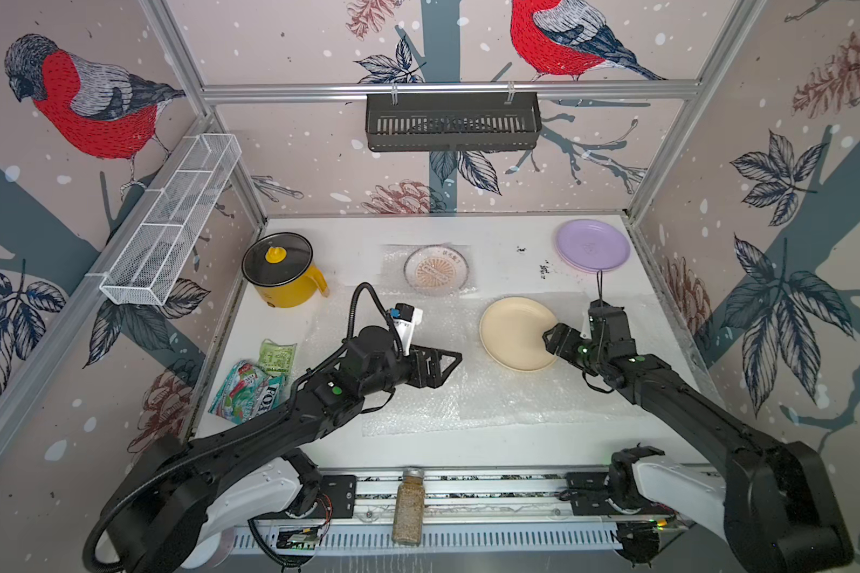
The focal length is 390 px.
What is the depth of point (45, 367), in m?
0.541
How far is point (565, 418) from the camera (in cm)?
83.7
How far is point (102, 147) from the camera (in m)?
0.698
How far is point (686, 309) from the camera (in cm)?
103.3
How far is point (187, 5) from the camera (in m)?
0.817
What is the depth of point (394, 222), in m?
1.253
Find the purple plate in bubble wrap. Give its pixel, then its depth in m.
(589, 246), 1.139 m
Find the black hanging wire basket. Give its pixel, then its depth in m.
(411, 125), 1.080 m
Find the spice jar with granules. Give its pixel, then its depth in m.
(407, 511), 0.691 m
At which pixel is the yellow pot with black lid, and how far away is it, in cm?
(280, 270), 103.0 cm
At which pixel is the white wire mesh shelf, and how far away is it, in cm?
(147, 266), 71.8 cm
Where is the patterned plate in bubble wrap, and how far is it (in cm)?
(428, 270), 109.0 cm
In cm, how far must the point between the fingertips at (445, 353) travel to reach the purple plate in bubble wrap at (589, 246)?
60.5
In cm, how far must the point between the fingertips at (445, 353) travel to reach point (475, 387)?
15.5
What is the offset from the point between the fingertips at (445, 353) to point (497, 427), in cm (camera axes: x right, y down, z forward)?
11.4, 16.9, 4.9
